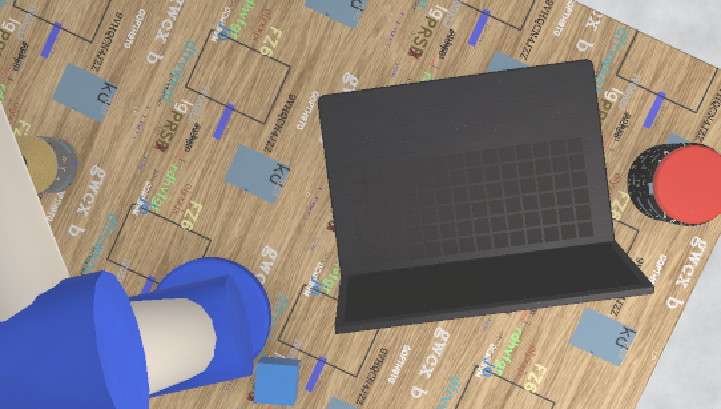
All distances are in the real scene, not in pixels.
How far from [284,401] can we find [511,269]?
0.29 metres

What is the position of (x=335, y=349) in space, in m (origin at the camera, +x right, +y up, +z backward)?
(-0.028, -0.166, -1.323)

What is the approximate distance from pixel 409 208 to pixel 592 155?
0.696 ft

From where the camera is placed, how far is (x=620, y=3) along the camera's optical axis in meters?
1.96

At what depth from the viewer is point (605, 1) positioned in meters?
1.97

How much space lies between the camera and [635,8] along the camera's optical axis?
6.442 feet

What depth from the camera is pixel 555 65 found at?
1.29m

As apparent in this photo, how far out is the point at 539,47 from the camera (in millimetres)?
1302

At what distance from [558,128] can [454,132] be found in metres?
0.12

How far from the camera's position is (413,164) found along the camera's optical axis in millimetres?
1300

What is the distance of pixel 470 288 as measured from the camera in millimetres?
1186

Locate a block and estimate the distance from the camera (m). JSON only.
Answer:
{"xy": [277, 381], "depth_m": 1.282}

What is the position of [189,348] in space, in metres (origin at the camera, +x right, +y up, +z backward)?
(-0.146, -0.123, -0.993)

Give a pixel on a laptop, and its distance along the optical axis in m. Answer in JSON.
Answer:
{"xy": [471, 197], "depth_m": 1.298}

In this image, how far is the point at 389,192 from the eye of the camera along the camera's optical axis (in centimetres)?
130.1
